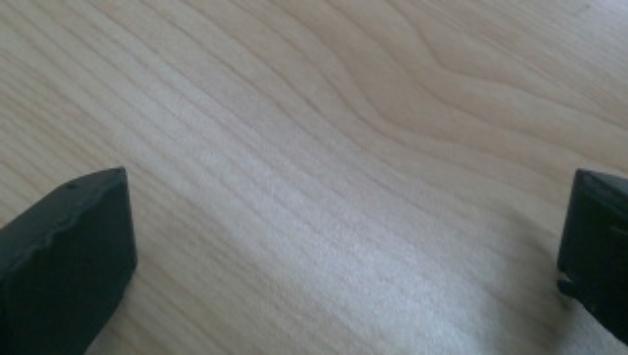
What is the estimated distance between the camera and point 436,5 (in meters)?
0.134

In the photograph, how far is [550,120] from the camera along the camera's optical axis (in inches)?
4.64

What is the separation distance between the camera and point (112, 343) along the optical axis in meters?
0.091

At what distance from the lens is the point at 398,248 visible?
102 millimetres

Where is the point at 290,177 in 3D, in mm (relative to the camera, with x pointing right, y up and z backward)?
(-6, 0, -108)

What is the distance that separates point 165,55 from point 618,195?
0.365ft

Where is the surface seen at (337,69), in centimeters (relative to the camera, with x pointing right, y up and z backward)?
(0.6, 3.0, -12.2)

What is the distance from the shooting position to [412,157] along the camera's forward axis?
0.112 metres

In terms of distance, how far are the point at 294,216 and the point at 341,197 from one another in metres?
0.012

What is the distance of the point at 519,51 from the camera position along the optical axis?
127mm

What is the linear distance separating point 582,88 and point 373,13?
0.063 metres

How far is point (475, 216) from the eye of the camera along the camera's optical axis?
106 mm

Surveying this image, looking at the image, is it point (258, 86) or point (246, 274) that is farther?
point (258, 86)

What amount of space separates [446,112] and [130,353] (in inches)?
3.72

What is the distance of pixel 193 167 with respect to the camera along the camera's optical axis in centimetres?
10.8

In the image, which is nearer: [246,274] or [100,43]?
[246,274]

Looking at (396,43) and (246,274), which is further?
(396,43)

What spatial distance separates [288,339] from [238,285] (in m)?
0.016

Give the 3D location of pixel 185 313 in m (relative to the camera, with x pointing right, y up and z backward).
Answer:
(-0.027, -0.029, -0.094)

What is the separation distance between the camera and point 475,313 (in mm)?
97

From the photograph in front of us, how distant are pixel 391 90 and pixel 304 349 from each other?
0.070 m
